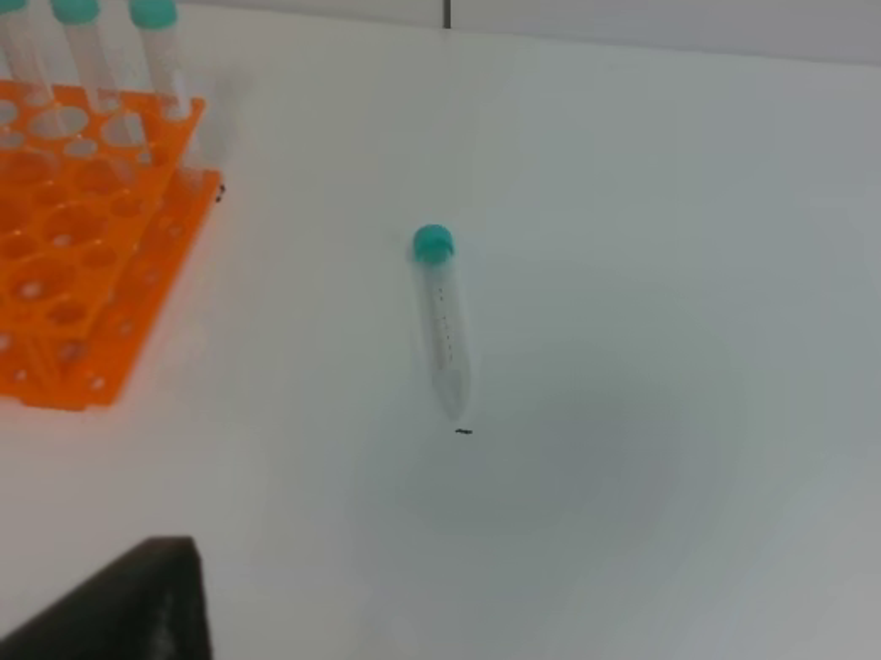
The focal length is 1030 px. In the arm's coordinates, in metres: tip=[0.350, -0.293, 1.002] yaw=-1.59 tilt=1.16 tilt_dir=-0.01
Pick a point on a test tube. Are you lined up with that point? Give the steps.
Test tube: at (432, 242)
Where the gripper would land if it went straight down: below the picture
Error right in the picture ≈ -0.054 m
Error up in the picture ≈ 0.355 m
Picture right, in the arm's axes = (cos(yaw), sin(yaw)) = (cos(-1.59), sin(-1.59)) = (-0.019, -1.000)
Picture up, in the arm's axes = (-sin(yaw), cos(yaw)) = (1.000, -0.019)
Move = error right * picture right + error up * picture up = -0.054 * (-0.019, -1.000) + 0.355 * (1.000, -0.019) = (0.356, 0.047) m
Target = tip + move = (0.350, -0.293) + (0.356, 0.047) = (0.706, -0.246) m
Length of the move = sqrt(0.356^2 + 0.047^2) = 0.359 m
Lined up (within 0.02 m)? 0.359 >= 0.02, so no
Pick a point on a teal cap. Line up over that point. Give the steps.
Teal cap: at (152, 5)
Where the gripper would land if it went straight down: below the picture
Error right in the picture ≈ -0.173 m
Error up in the picture ≈ 0.379 m
Picture right, in the arm's axes = (cos(yaw), sin(yaw)) = (cos(-1.59), sin(-1.59)) = (-0.019, -1.000)
Picture up, in the arm's axes = (-sin(yaw), cos(yaw)) = (1.000, -0.019)
Move = error right * picture right + error up * picture up = -0.173 * (-0.019, -1.000) + 0.379 * (1.000, -0.019) = (0.382, 0.166) m
Target = tip + move = (0.350, -0.293) + (0.382, 0.166) = (0.732, -0.127) m
Length of the move = sqrt(0.382^2 + 0.166^2) = 0.417 m
Lined up to begin with (within 0.02 m)? 0.417 >= 0.02, so no
